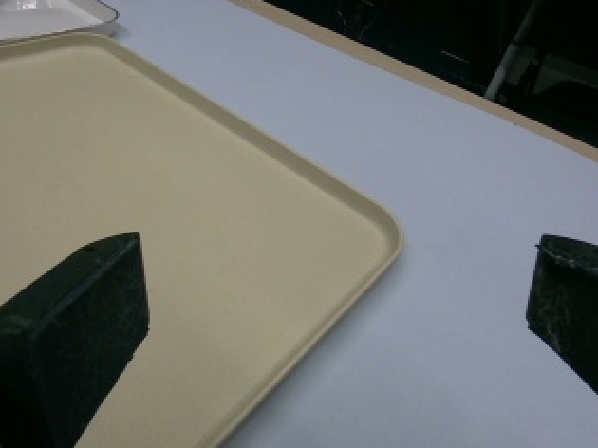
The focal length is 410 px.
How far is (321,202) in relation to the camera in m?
0.291

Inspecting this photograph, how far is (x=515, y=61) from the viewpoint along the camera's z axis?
1465 mm

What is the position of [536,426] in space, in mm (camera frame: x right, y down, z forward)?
(116, 99, 199)

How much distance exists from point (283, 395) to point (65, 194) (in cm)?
18.5

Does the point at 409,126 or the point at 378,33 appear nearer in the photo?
the point at 409,126

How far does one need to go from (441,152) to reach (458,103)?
0.112 meters

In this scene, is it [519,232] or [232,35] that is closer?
[519,232]

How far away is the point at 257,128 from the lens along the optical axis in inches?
12.80

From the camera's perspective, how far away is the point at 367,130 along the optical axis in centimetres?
37.6

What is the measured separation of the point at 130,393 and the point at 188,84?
294mm

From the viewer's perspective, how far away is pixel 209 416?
0.586ft

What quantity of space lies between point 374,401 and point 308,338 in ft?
0.142

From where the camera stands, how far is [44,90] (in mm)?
341

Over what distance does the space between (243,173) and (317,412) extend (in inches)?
6.85

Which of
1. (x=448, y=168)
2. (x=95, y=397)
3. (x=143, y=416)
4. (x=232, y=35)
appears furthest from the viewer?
(x=232, y=35)

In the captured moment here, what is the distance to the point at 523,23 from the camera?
1417mm

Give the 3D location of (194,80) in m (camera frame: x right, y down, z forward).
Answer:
(-0.100, -0.138, 0.396)

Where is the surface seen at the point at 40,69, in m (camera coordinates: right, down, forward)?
(-0.228, -0.137, 0.363)

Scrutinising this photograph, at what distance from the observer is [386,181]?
325 mm

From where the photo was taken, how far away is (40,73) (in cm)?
35.8

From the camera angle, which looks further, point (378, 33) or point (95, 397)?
point (378, 33)

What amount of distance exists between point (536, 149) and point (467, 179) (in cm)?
10.7

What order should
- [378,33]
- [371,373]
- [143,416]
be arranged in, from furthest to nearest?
1. [378,33]
2. [371,373]
3. [143,416]
